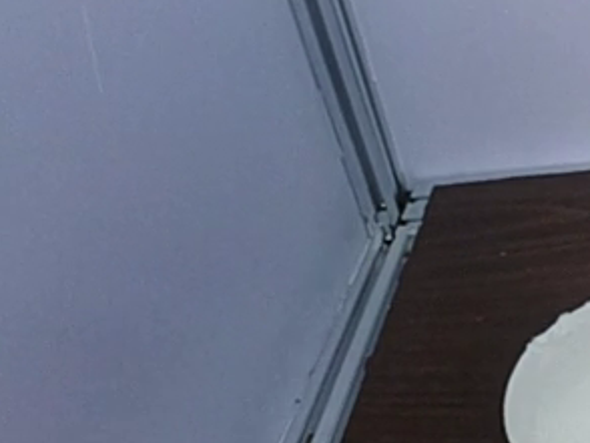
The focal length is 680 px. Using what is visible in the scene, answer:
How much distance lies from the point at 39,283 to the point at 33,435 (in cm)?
5.6

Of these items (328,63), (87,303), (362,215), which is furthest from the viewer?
(362,215)

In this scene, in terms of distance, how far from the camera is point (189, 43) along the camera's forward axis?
13.54 inches

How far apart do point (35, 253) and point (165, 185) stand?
8.7 cm

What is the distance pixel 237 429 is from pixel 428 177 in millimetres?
267

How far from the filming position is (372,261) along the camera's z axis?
1.574 feet

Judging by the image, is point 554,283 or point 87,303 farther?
point 554,283

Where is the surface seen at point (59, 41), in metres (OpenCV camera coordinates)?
(-0.099, -0.072, 0.262)

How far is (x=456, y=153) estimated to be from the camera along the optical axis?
19.66 inches

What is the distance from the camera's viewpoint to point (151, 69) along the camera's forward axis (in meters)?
0.314

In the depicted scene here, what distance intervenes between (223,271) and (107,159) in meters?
0.095

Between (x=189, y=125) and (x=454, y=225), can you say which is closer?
(x=189, y=125)

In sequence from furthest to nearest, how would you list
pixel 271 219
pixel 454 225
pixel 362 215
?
pixel 362 215 > pixel 454 225 > pixel 271 219

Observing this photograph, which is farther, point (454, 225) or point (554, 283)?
point (454, 225)

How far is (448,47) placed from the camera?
456mm

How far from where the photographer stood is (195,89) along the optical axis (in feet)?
1.133

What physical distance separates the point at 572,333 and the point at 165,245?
0.604 feet

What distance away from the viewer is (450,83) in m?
0.471

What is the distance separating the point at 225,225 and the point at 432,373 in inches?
5.18

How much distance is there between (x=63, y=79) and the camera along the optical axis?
26.4 cm

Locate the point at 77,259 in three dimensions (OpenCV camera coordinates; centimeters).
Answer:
(-8.8, 1.5, 26.4)

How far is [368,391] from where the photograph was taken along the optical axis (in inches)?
13.15

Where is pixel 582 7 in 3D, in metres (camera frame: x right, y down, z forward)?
(0.186, -0.145, 0.403)
